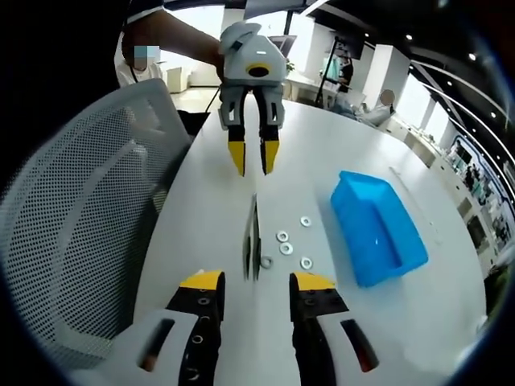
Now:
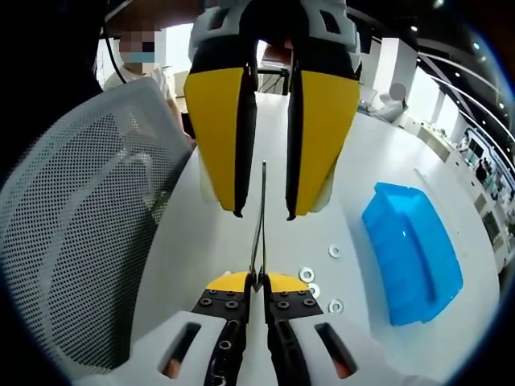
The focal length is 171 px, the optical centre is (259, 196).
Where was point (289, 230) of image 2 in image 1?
[268, 204]
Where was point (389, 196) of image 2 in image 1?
[353, 182]
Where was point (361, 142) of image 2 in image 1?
[338, 141]
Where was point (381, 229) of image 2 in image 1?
[344, 206]
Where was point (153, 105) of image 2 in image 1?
[160, 103]
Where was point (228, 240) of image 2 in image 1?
[221, 210]
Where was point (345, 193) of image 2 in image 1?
[317, 180]
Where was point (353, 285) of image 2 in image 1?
[321, 247]
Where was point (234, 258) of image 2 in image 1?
[226, 222]
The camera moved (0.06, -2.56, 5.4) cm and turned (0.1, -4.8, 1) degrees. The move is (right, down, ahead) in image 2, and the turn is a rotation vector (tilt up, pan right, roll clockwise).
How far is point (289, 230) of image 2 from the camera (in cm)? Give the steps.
Same point in image 1: (268, 204)
Lens distortion: small
Without the rotation = (268, 204) rotated by (-0.1, 4.8, -1) degrees = (283, 204)
Parallax in y = 204 − 230 = -26 px
Pixels from centre = 204 − 196 = 8 px
Depth = (focal length × move down − pixels from centre × move ahead) ÷ parallax = (171 × (-2.56) − 8 × 5.4) ÷ (-26) = (-437.76 − 43.2) ÷ (-26) = -480.96 ÷ (-26) = 18.5 cm
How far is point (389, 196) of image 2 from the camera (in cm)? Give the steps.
Same point in image 1: (353, 182)
Lens distortion: too large to triangulate
Depth by eye ≈ 17.2 cm
